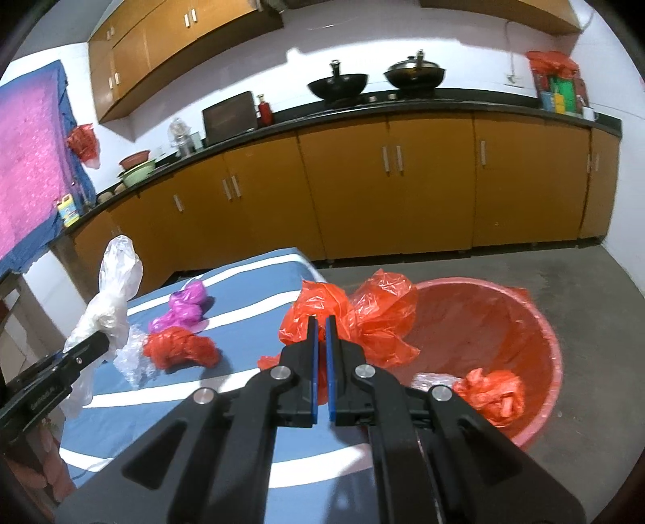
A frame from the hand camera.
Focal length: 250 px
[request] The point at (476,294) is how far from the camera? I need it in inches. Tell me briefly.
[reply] Seen from the camera, the point at (476,294) lies at a depth of 13.0 in.
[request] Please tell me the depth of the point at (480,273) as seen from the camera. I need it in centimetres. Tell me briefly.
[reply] Looking through the camera, the point at (480,273) is about 100.8 cm away.
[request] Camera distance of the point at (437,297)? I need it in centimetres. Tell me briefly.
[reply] In this image, the depth of the point at (437,297) is roughly 35.7 cm.
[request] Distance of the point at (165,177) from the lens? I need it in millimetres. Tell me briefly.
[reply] The depth of the point at (165,177) is 1154 mm.
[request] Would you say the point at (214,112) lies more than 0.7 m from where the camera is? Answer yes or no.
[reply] Yes
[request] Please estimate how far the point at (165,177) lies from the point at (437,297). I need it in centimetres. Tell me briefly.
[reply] Measured in 3D, the distance from the point at (165,177) to the point at (437,297) is 144.4 cm.
